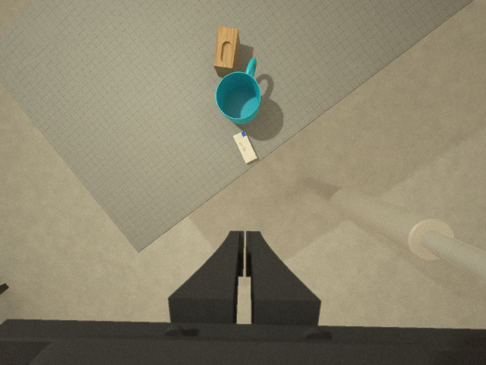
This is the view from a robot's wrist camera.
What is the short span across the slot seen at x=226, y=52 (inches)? 0.7 in.
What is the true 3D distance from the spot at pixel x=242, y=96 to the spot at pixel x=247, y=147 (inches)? 4.1 in.
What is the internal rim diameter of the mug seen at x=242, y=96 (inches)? 3.0 in.
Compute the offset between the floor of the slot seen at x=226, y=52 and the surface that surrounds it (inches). 0.2 in.
